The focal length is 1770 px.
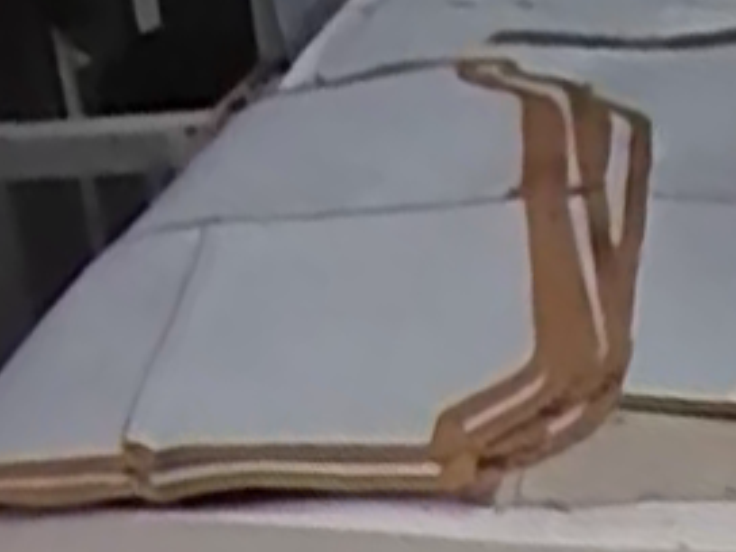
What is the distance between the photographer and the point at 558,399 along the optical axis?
590 millimetres

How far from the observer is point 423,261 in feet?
2.33

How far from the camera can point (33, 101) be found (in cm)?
191.1

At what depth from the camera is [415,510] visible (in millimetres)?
535

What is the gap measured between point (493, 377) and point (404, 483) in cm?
8.4

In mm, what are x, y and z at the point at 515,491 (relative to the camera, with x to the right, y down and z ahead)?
(45, 66, 540)

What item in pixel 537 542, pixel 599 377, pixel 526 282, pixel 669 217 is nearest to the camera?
pixel 537 542

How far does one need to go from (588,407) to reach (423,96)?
1.217 feet

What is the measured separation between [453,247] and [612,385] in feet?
0.46

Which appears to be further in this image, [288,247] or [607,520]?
[288,247]

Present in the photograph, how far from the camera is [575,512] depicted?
0.52 metres

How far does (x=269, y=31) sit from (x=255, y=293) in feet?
2.88

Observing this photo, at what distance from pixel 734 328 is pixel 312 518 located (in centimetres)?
32.2

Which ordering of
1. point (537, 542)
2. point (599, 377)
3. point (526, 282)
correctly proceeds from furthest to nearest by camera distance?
point (526, 282)
point (599, 377)
point (537, 542)

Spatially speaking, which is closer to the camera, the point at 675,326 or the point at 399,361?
the point at 399,361

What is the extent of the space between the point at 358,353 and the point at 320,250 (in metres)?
0.09

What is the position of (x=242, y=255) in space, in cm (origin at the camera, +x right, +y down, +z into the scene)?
(-5.2, -0.8, 72.9)

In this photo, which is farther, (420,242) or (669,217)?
(669,217)

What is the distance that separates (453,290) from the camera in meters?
0.68

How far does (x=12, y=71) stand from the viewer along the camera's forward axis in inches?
76.94

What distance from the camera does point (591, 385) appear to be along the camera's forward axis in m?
0.59

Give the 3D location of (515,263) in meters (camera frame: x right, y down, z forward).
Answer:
(0.056, -0.005, 0.671)

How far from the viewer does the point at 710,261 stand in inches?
31.34
